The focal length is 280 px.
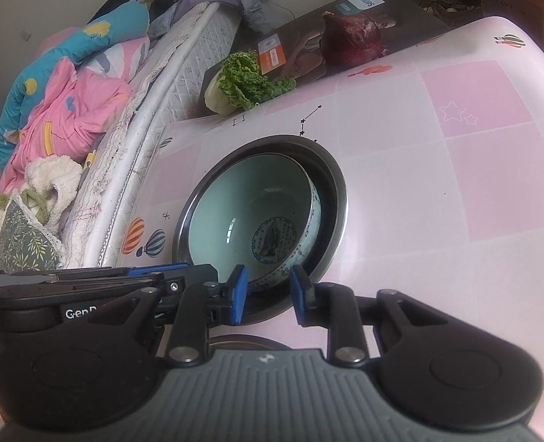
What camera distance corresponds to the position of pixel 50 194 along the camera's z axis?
0.523m

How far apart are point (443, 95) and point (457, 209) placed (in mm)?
128

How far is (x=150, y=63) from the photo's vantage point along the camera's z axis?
797 mm

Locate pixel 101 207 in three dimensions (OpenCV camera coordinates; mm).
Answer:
(-335, -23, 484)

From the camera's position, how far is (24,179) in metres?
0.529

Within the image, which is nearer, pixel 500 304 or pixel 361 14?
pixel 500 304

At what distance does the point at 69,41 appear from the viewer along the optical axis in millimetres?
630

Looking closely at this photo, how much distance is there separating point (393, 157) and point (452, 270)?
4.50 inches

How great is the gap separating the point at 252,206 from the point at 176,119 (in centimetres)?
60.0

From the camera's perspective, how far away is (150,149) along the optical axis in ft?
2.095

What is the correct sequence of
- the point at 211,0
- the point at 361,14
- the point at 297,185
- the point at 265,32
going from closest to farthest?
1. the point at 297,185
2. the point at 361,14
3. the point at 211,0
4. the point at 265,32

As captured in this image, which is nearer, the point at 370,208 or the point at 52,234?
the point at 370,208

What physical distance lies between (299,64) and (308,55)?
2.8 cm

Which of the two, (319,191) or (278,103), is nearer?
(319,191)

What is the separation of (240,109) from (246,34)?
1.162 metres

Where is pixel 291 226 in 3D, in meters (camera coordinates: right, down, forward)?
(0.016, 0.005, 0.243)

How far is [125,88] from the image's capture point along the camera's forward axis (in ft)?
2.333

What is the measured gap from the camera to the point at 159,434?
34 mm

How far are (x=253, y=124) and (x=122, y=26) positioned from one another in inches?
34.76

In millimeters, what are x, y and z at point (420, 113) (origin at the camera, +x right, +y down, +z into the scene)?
(146, -102, 234)

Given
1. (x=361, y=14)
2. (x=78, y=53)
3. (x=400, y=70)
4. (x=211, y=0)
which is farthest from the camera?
(x=211, y=0)

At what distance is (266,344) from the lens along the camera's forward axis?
0.597ft

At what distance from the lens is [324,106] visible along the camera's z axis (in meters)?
0.303
